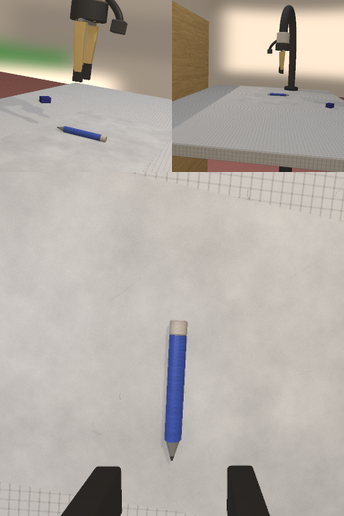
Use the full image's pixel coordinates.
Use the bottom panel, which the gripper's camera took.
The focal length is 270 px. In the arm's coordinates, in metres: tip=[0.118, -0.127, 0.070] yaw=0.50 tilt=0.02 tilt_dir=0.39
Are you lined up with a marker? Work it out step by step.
Marker: pixel (176, 384)
Going straight down, the gripper lands at: (186, 398)
Offset right in the image ≈ -0.007 m
Offset up in the image ≈ 0.015 m
Image right, in the arm's axes = (cos(yaw), sin(yaw)) = (cos(0.50), sin(0.50)) = (0.878, 0.479)
Image up, in the arm's axes = (-sin(yaw), cos(yaw)) = (-0.479, 0.878)
Move = offset right × image right + offset up × image up = -0.007 × (0.878, 0.479) + 0.015 × (-0.479, 0.878) = (-0.013, 0.010) m
Goal = tip + move = (0.118, -0.127) + (-0.013, 0.010) = (0.105, -0.117) m
Distance to move = √((-0.013)² + 0.010²) = 0.016 m
Lined up (within 0.02 m)? 0.016 < 0.02, so yes
